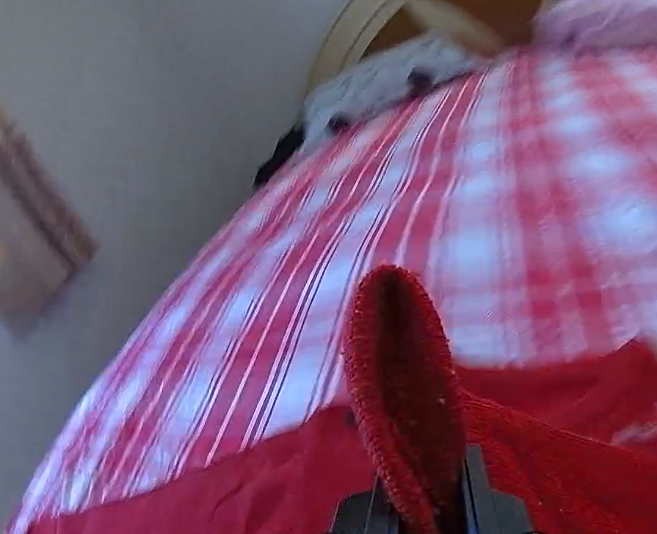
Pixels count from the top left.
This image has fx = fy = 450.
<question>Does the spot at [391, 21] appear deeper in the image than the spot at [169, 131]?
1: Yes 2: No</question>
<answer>2: No</answer>
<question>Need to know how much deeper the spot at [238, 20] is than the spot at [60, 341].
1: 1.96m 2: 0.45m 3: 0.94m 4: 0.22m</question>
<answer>2: 0.45m</answer>
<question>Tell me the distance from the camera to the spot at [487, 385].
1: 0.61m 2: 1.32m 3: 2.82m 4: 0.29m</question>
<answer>4: 0.29m</answer>
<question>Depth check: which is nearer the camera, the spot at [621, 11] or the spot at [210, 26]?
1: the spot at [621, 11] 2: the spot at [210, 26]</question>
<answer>1: the spot at [621, 11]</answer>
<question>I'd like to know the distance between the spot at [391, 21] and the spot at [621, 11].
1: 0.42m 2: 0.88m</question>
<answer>2: 0.88m</answer>
